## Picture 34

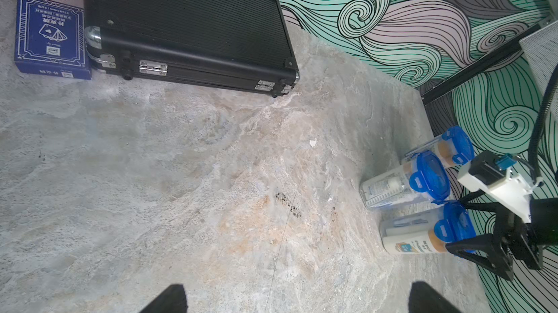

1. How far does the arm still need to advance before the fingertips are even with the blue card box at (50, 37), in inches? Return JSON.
{"value_in": 9.5}
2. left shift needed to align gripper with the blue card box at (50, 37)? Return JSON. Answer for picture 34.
{"value": true}
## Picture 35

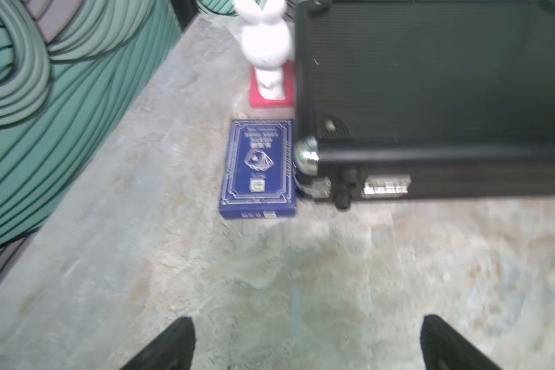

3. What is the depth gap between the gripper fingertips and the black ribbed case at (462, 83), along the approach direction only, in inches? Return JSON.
{"value_in": 5.2}
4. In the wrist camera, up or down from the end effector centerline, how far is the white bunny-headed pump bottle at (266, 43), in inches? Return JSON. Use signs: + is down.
{"down_in": -4.2}
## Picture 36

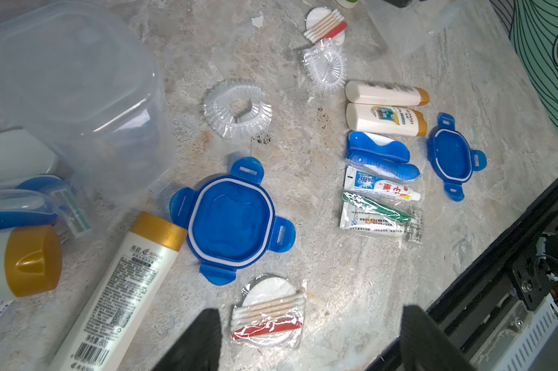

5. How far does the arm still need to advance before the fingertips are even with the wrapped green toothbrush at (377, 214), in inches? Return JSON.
{"value_in": 8.6}
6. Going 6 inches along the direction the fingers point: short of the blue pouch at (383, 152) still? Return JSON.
{"value": true}
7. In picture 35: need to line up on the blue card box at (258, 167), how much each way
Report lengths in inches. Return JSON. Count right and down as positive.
{"right_in": -1.6, "down_in": -0.6}
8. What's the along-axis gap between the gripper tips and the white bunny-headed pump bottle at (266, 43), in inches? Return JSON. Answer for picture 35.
{"value_in": 6.4}
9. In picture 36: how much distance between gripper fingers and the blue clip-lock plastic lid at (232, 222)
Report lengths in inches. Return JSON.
{"value_in": 7.5}
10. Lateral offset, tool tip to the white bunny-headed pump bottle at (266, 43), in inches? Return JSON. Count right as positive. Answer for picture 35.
{"right_in": -1.3}
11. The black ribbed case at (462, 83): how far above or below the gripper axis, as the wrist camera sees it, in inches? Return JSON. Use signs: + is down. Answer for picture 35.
{"down_in": -3.1}
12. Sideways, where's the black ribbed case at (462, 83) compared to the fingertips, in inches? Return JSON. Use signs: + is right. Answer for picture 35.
{"right_in": 4.7}
